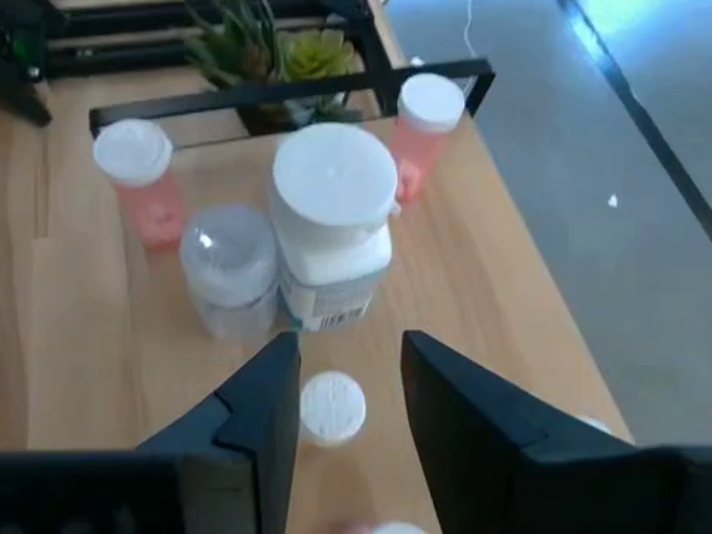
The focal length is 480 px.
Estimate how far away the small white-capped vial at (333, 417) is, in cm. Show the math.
True span ≈ 2.0 cm
Edge pixels: (333, 371), (333, 447)
Span in pixels = 447 − 371 = 76 px
Depth = focal length × true span / span in pixels = 480 × 2.0 / 76 = 12.6 cm
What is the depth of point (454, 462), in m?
0.08
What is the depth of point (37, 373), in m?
0.34
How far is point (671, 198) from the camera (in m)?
1.55
